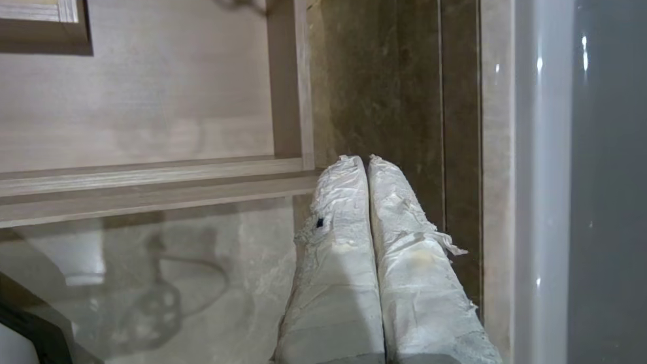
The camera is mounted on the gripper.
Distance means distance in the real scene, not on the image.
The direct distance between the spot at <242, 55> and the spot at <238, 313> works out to 0.587 meters.
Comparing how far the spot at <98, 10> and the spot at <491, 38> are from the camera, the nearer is the spot at <491, 38>.
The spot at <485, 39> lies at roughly 0.448 meters from the camera.
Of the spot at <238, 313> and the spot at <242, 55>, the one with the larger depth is the spot at <238, 313>.
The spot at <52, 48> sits 0.565 meters from the camera.
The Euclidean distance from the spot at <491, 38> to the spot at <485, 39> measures 0.007 meters.
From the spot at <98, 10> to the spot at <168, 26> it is 0.092 meters.
